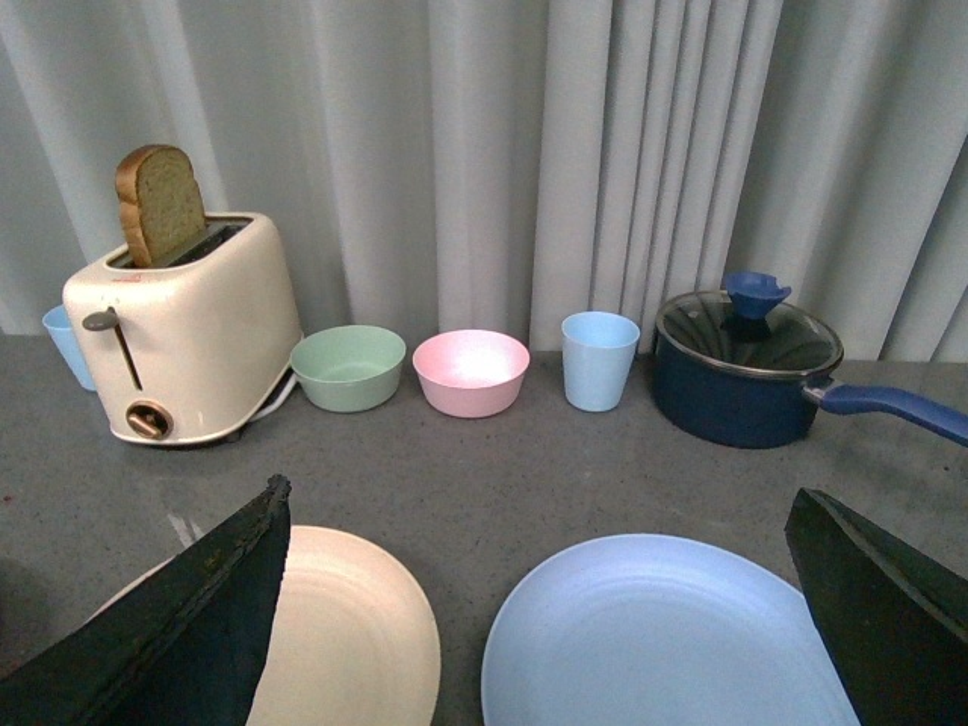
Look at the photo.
The forward offset of the light blue plate at <667, 637> from the gripper's fingertips along the gripper's pointing direction is 170 mm.
The gap between the jaw tips and the cream plate at <350, 637> is about 325 mm.
From the hand's current position, the light blue plate at <667, 637> is to the right.
